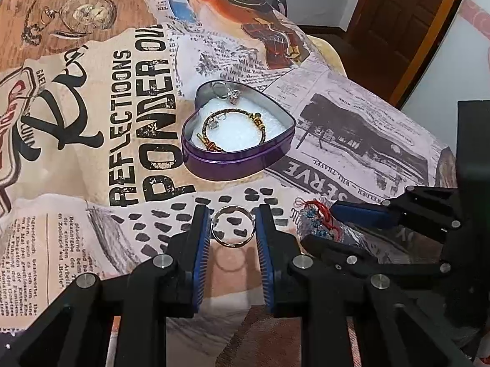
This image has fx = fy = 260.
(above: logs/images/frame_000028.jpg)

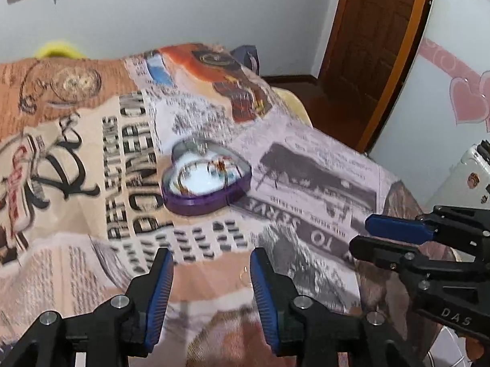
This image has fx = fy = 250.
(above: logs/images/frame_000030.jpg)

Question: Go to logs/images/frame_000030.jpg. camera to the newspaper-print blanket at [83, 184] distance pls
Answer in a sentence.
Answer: The newspaper-print blanket at [83, 184] sits 10.8 inches from the camera.

